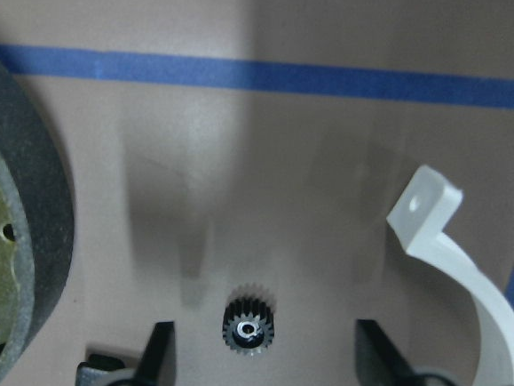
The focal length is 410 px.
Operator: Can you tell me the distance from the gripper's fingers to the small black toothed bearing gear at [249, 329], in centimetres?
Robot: 1.5 cm
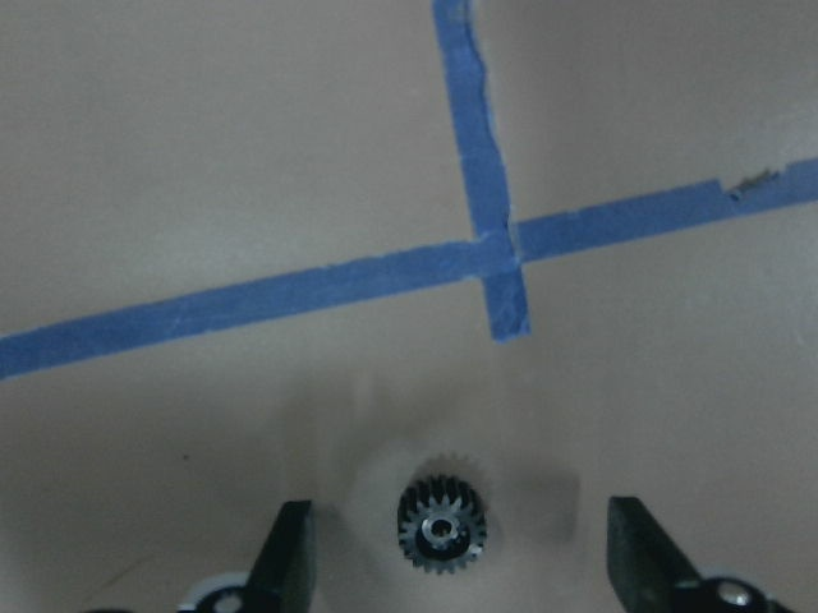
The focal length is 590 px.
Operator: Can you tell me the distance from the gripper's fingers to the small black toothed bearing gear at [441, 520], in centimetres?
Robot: 1.3 cm
